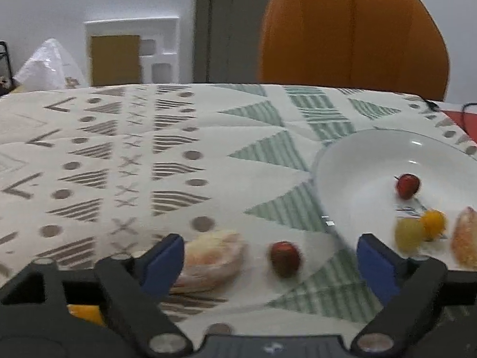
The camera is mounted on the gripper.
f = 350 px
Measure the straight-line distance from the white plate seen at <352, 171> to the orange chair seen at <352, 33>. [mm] It's about 536 mm.
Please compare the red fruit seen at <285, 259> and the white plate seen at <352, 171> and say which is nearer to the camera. The nearer one is the red fruit.
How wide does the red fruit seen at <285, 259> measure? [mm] 21 mm or so.
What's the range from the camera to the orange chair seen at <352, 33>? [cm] 76.0 cm.
